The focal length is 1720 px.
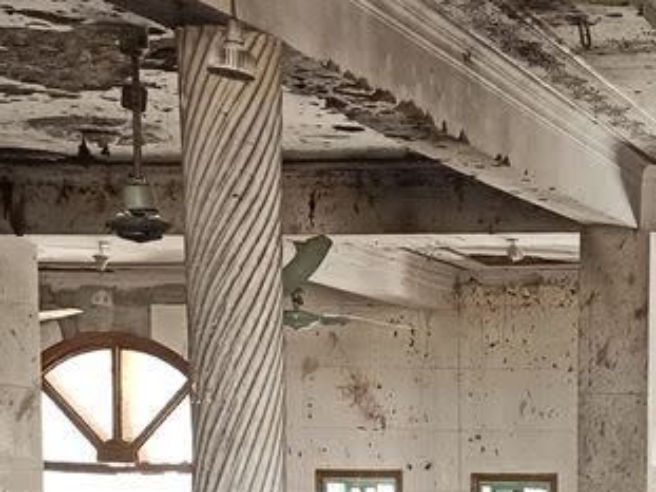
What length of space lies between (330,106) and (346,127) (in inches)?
68.6

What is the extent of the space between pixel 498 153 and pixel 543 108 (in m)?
0.67

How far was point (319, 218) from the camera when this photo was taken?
35.0 ft

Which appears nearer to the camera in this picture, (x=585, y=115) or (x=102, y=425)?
(x=585, y=115)

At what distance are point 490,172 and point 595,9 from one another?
5.81 feet

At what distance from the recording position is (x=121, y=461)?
54.8ft

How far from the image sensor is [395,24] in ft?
21.3

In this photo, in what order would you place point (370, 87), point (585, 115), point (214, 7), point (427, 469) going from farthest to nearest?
1. point (427, 469)
2. point (585, 115)
3. point (370, 87)
4. point (214, 7)

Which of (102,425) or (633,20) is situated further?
(102,425)

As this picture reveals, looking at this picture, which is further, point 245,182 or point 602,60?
point 602,60

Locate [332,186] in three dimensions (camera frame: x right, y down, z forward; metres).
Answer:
(0.03, -0.36, 10.65)

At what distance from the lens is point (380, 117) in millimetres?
6879

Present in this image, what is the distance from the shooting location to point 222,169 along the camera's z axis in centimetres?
506

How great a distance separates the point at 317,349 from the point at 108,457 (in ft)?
7.54

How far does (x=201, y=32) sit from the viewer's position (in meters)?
5.11

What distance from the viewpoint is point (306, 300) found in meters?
14.8

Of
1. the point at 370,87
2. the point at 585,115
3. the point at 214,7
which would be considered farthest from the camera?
the point at 585,115

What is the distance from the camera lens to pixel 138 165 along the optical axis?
679 centimetres

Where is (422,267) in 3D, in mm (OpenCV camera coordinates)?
(839, 186, 15152)

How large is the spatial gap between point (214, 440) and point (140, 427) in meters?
11.8

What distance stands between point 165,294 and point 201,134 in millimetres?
11236

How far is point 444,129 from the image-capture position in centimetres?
704

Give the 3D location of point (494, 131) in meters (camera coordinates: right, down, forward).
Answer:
(0.74, -0.51, 7.66)
